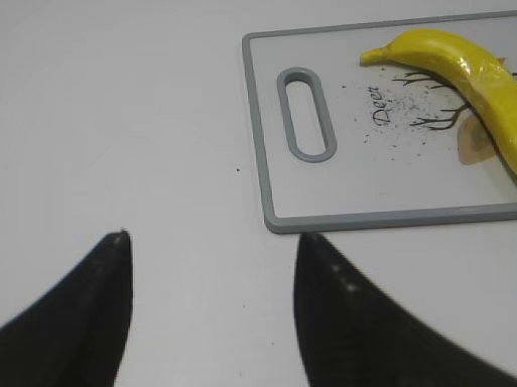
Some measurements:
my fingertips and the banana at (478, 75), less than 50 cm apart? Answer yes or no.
Yes
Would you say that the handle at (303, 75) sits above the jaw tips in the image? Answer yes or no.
Yes
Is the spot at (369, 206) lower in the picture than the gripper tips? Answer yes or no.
No
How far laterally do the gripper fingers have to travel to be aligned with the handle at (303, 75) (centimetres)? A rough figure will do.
9 to the right
